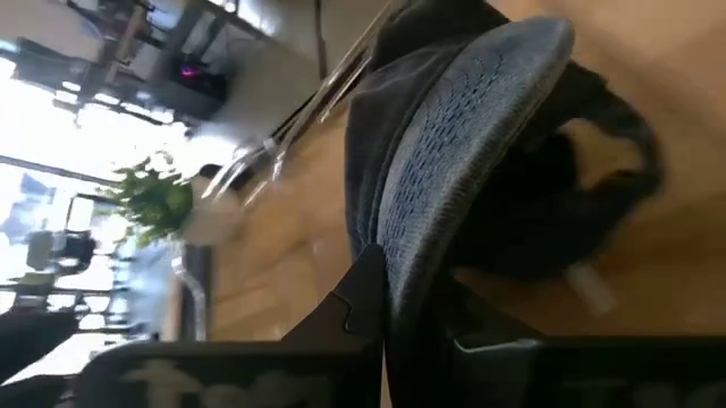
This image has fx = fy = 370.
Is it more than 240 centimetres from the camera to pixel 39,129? yep
